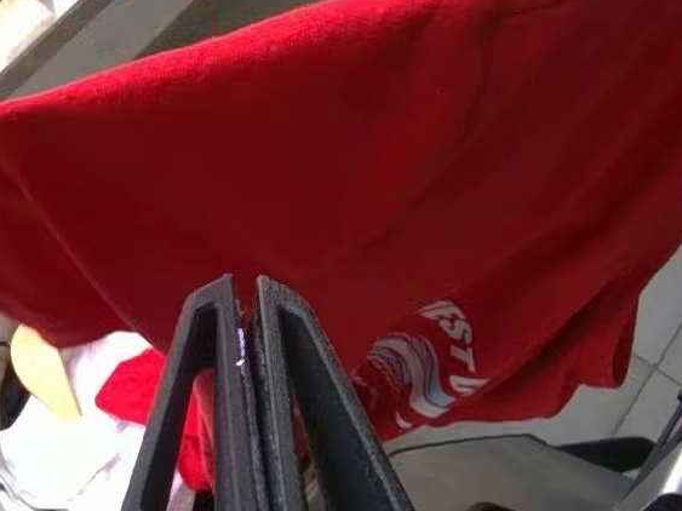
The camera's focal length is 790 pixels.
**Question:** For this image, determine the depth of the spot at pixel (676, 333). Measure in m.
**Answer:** 1.226 meters

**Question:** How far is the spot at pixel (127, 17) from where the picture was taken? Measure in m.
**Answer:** 1.088 meters

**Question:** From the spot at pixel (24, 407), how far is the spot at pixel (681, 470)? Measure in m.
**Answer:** 0.540 meters

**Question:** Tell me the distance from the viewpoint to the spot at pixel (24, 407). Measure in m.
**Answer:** 0.695 meters

